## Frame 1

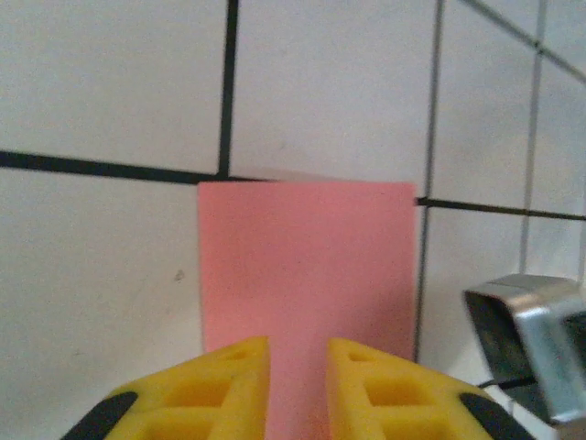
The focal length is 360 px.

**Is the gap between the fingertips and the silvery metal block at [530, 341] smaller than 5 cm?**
no

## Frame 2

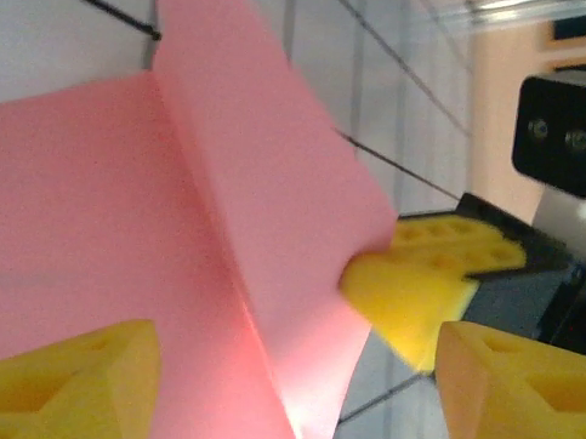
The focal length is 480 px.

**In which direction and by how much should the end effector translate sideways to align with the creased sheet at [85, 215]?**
Maybe 7.4 cm left.

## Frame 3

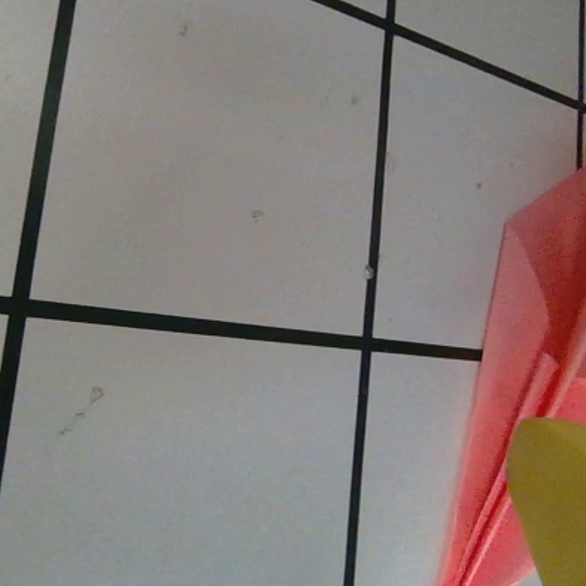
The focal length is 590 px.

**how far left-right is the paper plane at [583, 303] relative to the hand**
Best guess: 14.0 cm right.

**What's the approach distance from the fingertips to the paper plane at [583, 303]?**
Close to 11.7 cm.

